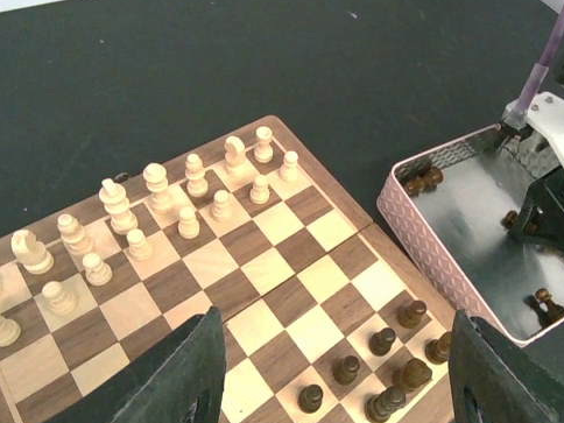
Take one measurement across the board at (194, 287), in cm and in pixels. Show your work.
True span: about 30.0 cm
Edge pixels: (4, 287), (431, 287)
Span in pixels = 431 - 4 = 427 px
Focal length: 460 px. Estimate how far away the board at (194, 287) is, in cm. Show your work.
Depth = focal length * true span / span in pixels = 460 * 30.0 / 427 = 32.3 cm
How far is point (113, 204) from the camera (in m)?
0.305
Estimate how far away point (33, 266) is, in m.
0.303
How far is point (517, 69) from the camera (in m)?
0.582
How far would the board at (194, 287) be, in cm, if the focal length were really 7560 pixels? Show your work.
Depth = focal length * true span / span in pixels = 7560 * 30.0 / 427 = 531.1 cm
